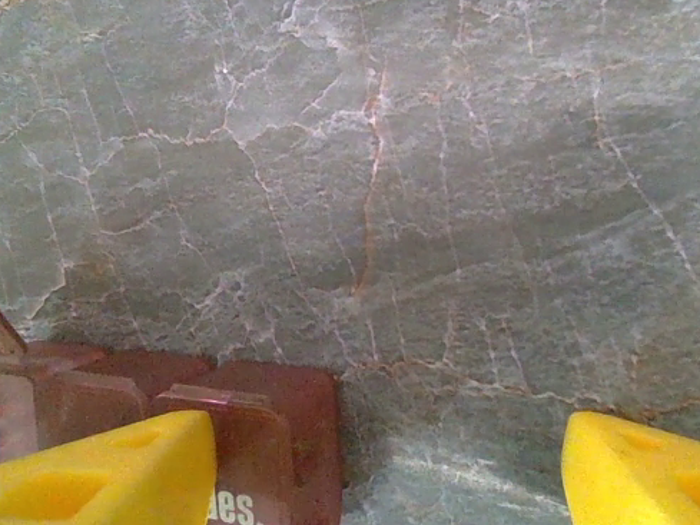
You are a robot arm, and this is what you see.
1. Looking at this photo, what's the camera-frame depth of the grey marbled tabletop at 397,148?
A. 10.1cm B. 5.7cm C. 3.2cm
A
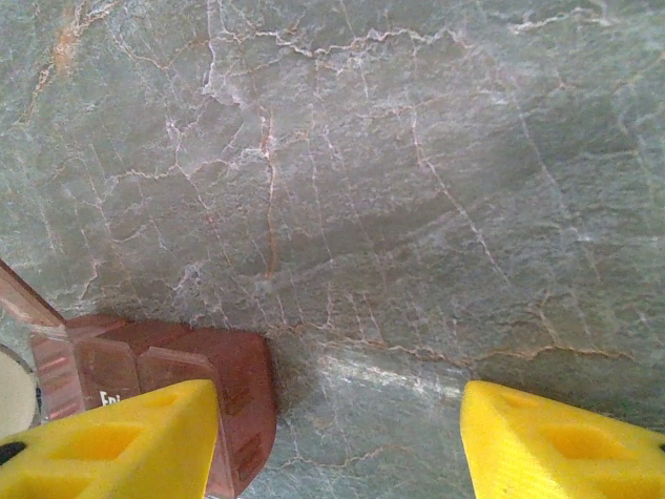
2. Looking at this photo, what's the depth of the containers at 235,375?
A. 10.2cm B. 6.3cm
A
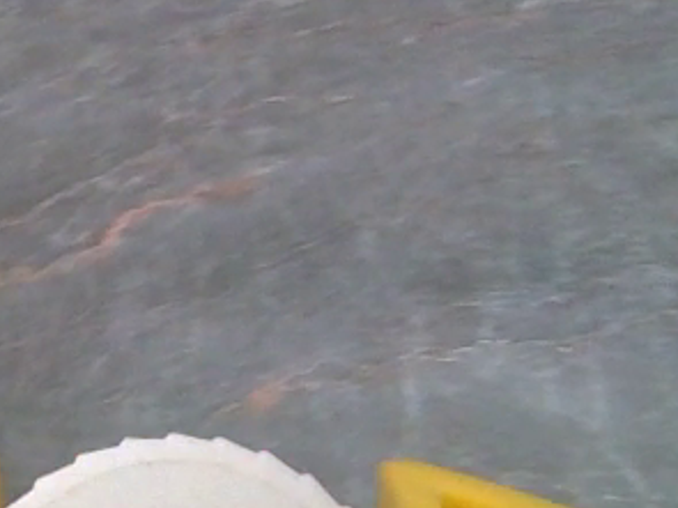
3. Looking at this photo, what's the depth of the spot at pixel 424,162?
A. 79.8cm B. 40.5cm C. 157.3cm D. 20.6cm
B
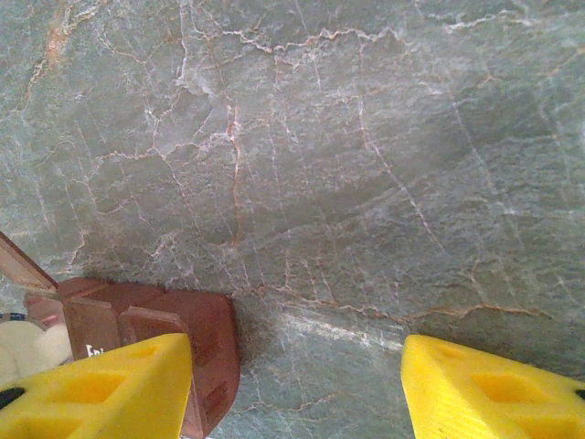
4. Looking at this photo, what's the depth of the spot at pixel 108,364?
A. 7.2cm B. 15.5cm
A
